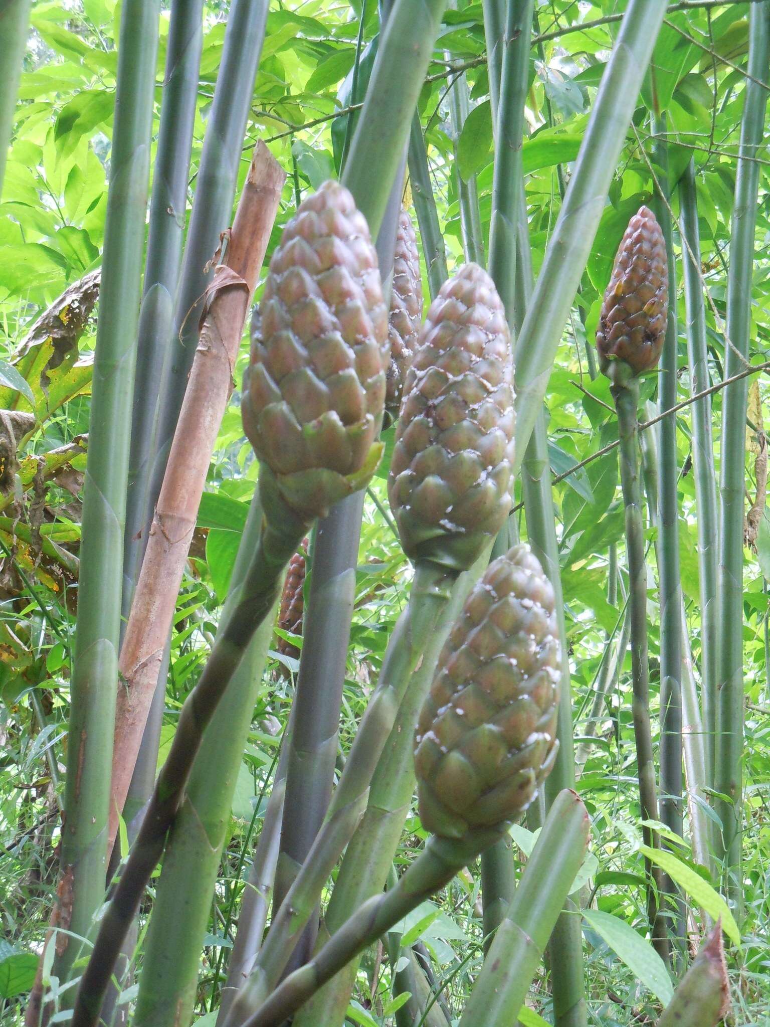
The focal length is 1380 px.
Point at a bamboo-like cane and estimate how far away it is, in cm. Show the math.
Pixel: (192, 465)
Edges: (110, 840), (264, 147)
Apparent span = √((264 − 110)² + (840 − 147)²) = 710 px
Actual span ≈ 31.8 cm
Distance from the camera = focal length × actual span / apparent span = 1380 × 31.8 / 710 = 61.8 cm
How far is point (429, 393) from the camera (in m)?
0.46
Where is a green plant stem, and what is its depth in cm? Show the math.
Pixel: (670, 551)
Edges: (664, 120), (683, 952)
Apparent span = √((683 − 664)² + (952 − 120)²) = 832 px
Actual span ≈ 56.5 cm
Distance from the camera = focal length × actual span / apparent span = 1380 × 56.5 / 832 = 93.7 cm
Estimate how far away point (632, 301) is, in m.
0.80
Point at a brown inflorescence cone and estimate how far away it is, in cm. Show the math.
Pixel: (318, 357)
Edges: (309, 518), (331, 182)
Apparent span = √((331 − 309)² + (518 − 182)²) = 337 px
Actual span ≈ 9.7 cm
Distance from the camera = focal length × actual span / apparent span = 1380 × 9.7 / 337 = 39.7 cm
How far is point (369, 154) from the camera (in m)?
0.46
